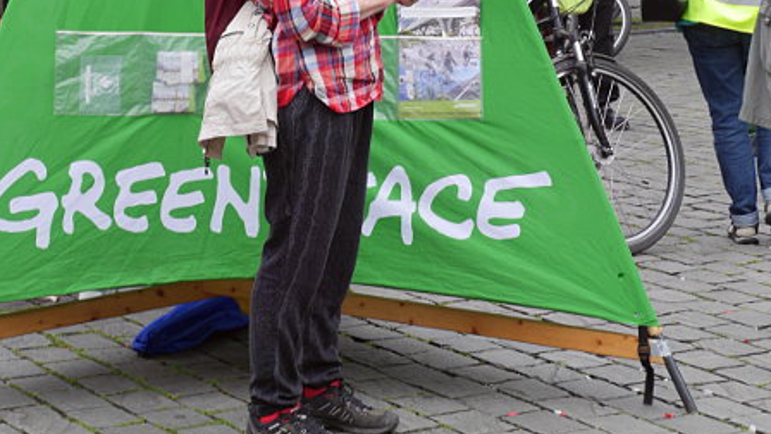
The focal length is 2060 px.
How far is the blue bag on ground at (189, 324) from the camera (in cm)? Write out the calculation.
Endpoints: (132, 350), (242, 308)
True size: about 38.0 cm
Size in pixels = sqrt((242 - 132)^2 + (350 - 308)^2) = 118 px
Distance = focal length * true size / size in pixels = 2060 * 38.0 / 118 = 663.4 cm
